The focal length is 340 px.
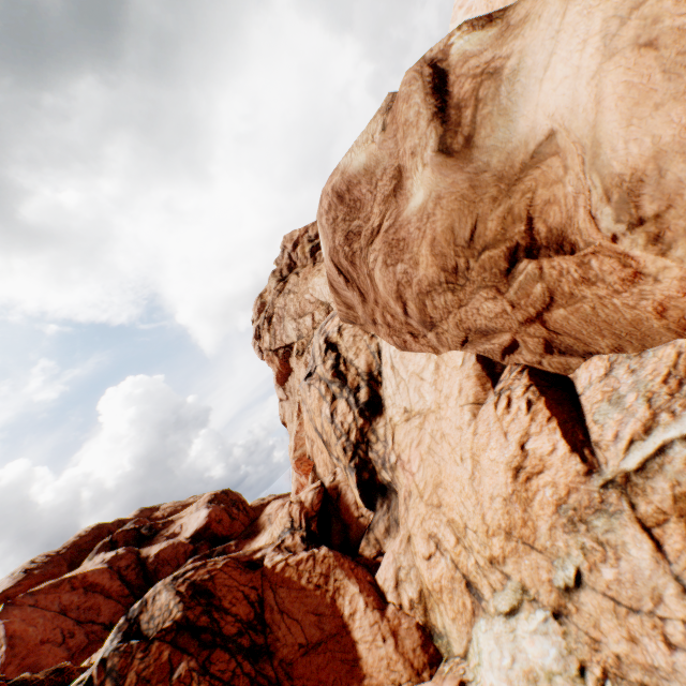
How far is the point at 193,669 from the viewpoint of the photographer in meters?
8.20

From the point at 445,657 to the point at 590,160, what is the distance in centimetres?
1043

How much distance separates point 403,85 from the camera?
9078 mm

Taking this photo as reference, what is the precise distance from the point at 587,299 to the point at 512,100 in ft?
14.2

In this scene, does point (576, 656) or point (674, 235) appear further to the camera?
point (576, 656)

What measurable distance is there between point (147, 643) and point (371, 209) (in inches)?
550

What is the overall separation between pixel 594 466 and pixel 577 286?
10.6 feet

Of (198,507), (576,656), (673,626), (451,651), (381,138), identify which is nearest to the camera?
(673,626)

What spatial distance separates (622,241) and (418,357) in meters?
7.07

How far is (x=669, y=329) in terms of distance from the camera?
586 cm

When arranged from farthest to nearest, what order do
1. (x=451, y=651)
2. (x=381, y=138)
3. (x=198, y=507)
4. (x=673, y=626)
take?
(x=198, y=507) → (x=381, y=138) → (x=451, y=651) → (x=673, y=626)

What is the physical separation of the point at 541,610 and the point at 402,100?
38.7 feet

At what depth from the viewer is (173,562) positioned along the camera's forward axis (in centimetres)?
4278

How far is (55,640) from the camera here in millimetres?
31016

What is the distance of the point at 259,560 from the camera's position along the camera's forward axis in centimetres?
1203

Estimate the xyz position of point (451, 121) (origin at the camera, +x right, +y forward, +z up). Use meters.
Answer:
(2.57, 8.09, 5.22)

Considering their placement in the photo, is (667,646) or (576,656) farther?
(576,656)

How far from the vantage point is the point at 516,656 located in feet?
20.1

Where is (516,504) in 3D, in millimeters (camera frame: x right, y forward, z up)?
(3489, 6914, -3252)

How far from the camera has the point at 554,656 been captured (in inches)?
224

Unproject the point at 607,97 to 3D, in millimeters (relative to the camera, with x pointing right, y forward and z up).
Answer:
(3900, 5062, 3631)

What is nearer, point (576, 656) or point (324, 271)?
point (576, 656)

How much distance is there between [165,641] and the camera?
8.85 metres
